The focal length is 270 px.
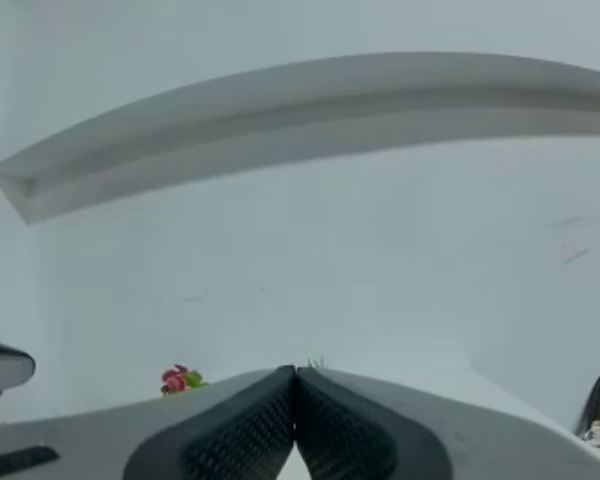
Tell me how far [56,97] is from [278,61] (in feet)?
1.950

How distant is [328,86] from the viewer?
591 mm

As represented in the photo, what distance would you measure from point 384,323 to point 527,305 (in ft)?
1.380

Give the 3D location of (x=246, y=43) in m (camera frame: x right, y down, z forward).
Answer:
(-0.114, -0.421, 0.496)

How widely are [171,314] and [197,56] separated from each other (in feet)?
1.996

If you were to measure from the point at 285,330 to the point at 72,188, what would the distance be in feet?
2.440

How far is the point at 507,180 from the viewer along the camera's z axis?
63.3 cm

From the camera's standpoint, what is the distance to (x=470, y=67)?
0.543 meters

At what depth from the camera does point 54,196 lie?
659 millimetres

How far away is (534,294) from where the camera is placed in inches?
23.96

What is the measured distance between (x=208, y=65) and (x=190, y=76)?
44 millimetres

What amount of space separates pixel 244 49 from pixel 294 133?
233 millimetres

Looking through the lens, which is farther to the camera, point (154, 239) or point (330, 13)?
point (154, 239)

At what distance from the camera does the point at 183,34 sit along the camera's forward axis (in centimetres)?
50.4

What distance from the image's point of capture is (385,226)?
2.065 ft

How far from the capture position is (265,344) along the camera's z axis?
614 millimetres

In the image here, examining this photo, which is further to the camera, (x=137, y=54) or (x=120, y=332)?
(x=120, y=332)

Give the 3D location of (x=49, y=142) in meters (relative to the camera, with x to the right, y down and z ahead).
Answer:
(-0.654, -0.251, 0.525)

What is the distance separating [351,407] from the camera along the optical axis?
0.250 ft

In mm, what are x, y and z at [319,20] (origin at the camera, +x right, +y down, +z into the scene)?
(46, -485, 497)
